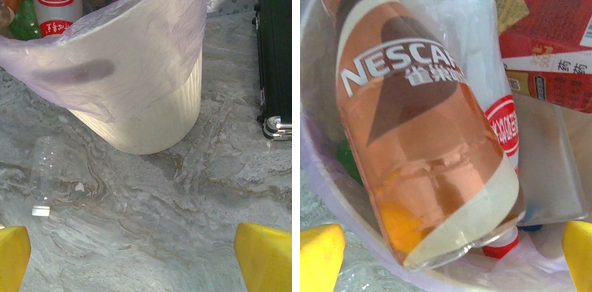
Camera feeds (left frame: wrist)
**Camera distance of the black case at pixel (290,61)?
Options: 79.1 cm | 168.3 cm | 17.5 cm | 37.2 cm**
37.2 cm

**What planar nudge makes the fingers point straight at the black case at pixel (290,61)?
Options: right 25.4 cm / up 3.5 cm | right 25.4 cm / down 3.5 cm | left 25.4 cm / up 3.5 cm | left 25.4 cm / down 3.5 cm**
right 25.4 cm / up 3.5 cm

